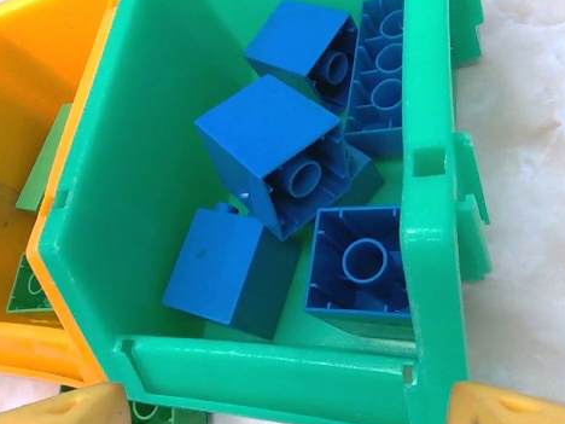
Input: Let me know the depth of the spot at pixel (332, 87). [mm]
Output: 201
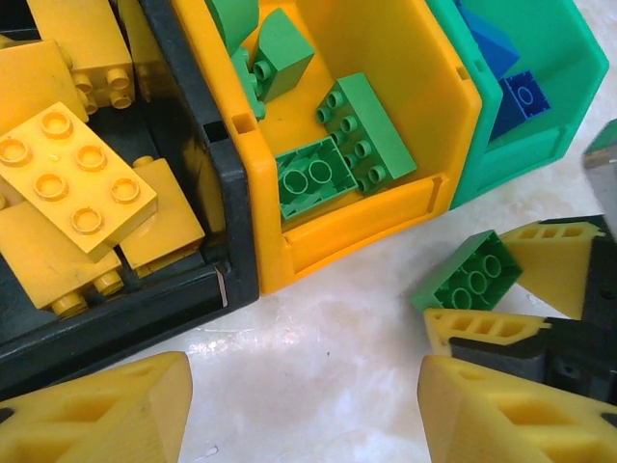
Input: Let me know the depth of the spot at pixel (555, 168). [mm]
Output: 311
